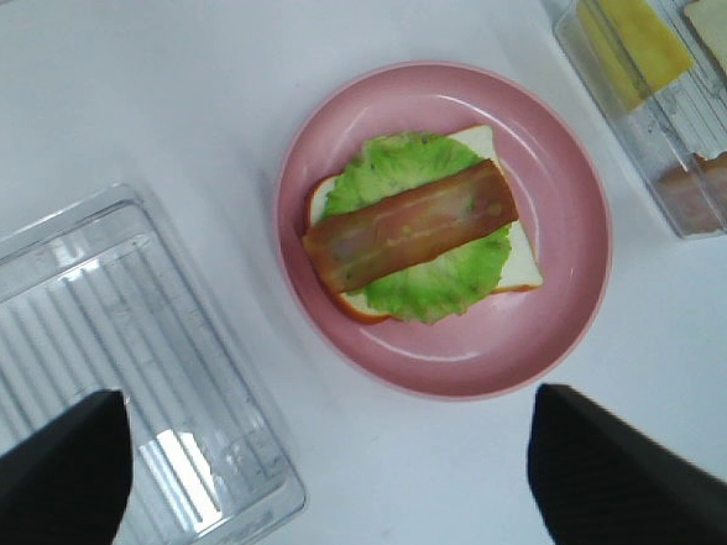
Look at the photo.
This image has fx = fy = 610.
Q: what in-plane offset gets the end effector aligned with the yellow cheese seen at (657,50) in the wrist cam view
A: right by 19.2 cm / up by 6.5 cm
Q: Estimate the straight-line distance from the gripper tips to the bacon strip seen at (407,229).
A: 24.6 cm
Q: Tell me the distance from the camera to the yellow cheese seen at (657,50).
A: 35.3 cm
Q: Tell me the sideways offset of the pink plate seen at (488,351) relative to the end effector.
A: right by 10.3 cm
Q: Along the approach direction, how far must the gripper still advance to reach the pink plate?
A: 23.4 cm
